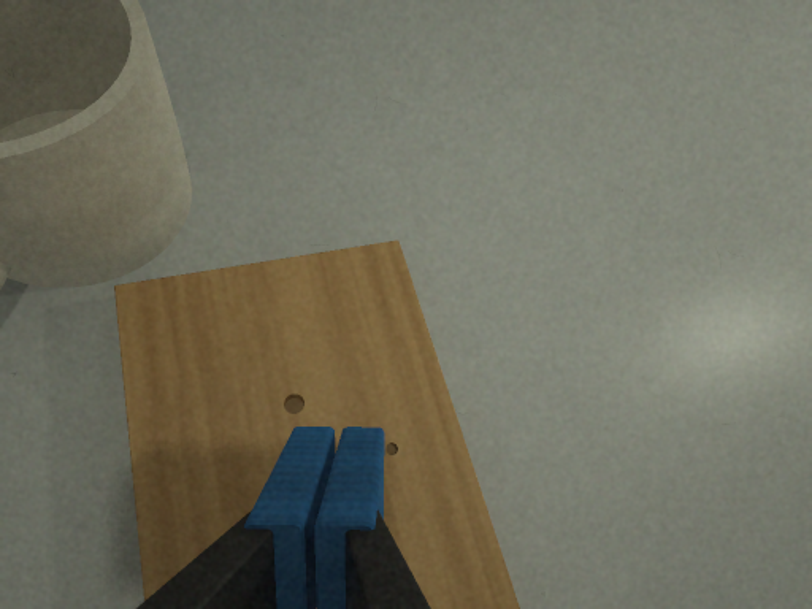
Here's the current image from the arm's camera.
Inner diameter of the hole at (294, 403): 7 millimeters
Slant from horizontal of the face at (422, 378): 0 deg
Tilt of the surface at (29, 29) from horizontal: 89 deg
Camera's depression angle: 64 deg
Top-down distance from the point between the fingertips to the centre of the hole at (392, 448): 25 millimeters
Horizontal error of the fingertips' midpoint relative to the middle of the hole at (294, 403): 30 millimeters
